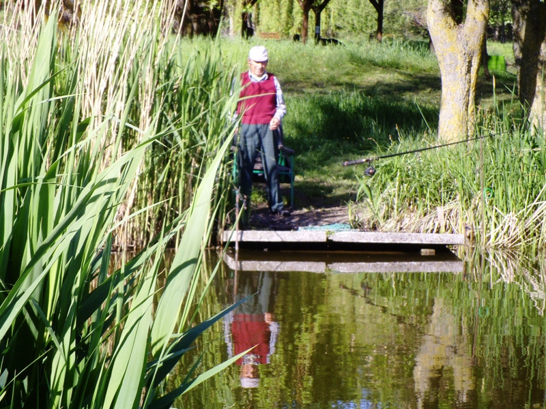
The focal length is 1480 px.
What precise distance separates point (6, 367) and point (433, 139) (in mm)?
14185

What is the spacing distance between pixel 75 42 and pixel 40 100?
391 cm

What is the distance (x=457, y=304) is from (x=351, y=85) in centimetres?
2654

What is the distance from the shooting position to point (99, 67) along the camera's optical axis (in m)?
9.71

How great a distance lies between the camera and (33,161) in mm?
3785

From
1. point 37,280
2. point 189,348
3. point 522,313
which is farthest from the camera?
point 522,313

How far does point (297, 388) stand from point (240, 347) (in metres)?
1.21

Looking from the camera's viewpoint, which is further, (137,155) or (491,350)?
(491,350)

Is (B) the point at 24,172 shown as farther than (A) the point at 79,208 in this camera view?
Yes

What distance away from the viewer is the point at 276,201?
52.2 feet

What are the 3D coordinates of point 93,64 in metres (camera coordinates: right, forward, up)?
(-0.93, 7.68, 0.73)

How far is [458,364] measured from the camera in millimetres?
7738

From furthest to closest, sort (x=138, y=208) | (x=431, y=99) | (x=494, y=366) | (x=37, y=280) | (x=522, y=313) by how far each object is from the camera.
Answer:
(x=431, y=99) → (x=138, y=208) → (x=522, y=313) → (x=494, y=366) → (x=37, y=280)

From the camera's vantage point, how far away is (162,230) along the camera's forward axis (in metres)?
3.59

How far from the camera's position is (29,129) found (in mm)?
3891

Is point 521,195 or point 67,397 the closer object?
point 67,397

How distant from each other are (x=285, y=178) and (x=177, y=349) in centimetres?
1287

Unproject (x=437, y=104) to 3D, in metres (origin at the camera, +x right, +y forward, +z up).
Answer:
(3.64, 32.81, 2.22)

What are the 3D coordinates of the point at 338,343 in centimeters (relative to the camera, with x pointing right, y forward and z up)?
(37, 841, -79)

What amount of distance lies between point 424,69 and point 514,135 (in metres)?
26.8

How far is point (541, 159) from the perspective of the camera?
551 inches

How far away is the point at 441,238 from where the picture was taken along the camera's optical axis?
1370 cm

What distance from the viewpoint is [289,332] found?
8.80 m
